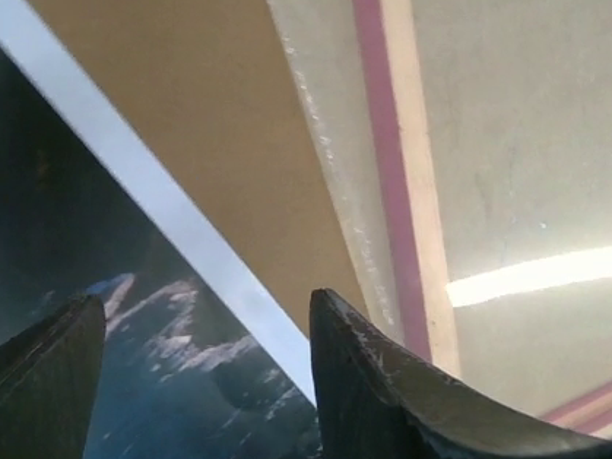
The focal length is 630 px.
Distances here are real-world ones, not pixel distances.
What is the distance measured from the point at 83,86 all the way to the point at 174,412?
5.29 inches

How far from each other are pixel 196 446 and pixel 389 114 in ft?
0.542

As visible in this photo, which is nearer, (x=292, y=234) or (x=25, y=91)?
(x=25, y=91)

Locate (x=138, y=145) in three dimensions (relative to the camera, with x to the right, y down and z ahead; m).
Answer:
(-0.063, -0.032, 0.230)

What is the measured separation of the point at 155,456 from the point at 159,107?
141 mm

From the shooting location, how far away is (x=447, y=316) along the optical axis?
320 millimetres

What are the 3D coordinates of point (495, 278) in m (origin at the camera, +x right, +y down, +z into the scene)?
(0.095, 0.024, 0.331)

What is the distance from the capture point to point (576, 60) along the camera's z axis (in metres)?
0.331

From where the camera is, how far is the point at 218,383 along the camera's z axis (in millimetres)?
263

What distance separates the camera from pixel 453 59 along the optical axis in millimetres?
295

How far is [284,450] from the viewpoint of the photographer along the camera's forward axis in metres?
0.283

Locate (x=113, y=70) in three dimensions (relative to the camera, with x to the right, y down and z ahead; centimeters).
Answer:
(-7.1, -5.8, 22.1)

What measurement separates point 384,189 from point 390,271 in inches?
1.52

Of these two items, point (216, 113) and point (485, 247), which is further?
point (485, 247)

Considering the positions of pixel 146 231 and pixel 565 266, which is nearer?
pixel 146 231

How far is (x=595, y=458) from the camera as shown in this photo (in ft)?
0.131

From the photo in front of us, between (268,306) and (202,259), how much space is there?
1.44 inches

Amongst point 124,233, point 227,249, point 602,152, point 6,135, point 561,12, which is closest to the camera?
point 6,135

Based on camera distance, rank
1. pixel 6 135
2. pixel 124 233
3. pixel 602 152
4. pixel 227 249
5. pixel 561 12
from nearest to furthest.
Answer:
1. pixel 6 135
2. pixel 124 233
3. pixel 227 249
4. pixel 561 12
5. pixel 602 152

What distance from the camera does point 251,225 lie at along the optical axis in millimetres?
258

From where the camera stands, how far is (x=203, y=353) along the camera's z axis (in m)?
0.257

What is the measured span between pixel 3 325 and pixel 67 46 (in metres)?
0.103

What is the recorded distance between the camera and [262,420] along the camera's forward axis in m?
0.275
